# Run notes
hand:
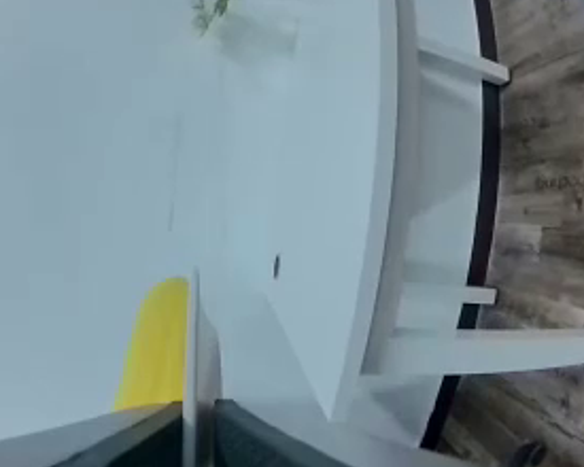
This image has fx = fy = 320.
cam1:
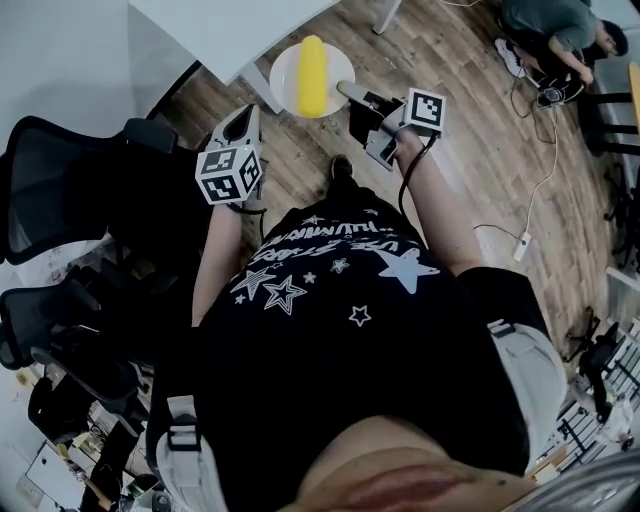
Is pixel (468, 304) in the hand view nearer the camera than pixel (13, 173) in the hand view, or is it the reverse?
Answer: Pixel (13, 173) in the hand view
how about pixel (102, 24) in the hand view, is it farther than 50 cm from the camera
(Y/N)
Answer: Y
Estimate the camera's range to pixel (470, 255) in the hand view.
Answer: About 120.1 cm
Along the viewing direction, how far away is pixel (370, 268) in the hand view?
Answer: About 38.3 cm
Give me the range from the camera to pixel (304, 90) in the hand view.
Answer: About 78.4 cm
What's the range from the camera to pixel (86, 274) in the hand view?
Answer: About 91.6 cm
